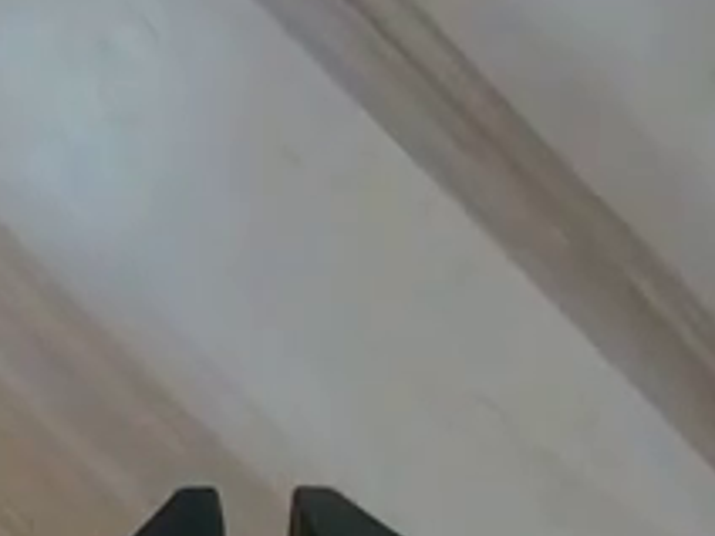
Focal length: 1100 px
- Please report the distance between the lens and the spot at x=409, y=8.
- 18 centimeters
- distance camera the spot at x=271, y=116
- 17 centimeters
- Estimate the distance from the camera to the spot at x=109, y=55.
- 17 centimeters
